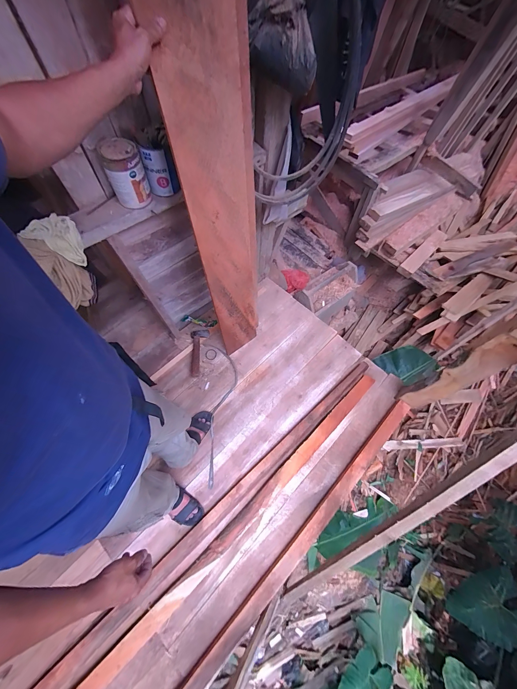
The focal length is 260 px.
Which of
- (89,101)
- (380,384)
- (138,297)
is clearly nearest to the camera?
(89,101)

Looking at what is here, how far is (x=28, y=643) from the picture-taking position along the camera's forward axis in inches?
13.11

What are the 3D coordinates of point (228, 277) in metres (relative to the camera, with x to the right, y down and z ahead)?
(-0.113, -0.252, 0.998)

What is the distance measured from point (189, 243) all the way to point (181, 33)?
0.651 meters

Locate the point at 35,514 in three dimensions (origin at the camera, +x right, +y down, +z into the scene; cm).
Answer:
(-24.6, 18.8, 29.1)

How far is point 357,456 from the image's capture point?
3.976ft

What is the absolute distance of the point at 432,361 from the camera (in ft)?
7.316

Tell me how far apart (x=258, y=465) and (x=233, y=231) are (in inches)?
39.10

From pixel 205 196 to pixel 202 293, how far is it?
71.6 cm

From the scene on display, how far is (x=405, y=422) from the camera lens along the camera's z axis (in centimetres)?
249.8

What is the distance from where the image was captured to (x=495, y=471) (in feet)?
2.140

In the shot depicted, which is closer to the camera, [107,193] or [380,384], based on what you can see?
[107,193]

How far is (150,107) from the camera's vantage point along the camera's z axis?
667 mm

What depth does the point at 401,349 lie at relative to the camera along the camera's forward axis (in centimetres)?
240.3

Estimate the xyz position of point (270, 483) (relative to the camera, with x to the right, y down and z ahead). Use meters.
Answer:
(0.054, 0.615, 1.168)

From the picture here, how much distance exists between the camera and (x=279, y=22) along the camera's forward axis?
0.606m

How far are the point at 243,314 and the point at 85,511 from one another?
38.56 inches

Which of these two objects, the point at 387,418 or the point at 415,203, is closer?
the point at 387,418

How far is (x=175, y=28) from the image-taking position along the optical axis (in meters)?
0.469

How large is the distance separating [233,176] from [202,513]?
1.251 metres

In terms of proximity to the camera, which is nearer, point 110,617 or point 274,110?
point 274,110

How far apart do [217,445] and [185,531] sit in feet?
1.146

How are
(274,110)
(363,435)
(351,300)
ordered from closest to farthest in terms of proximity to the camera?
(274,110)
(363,435)
(351,300)
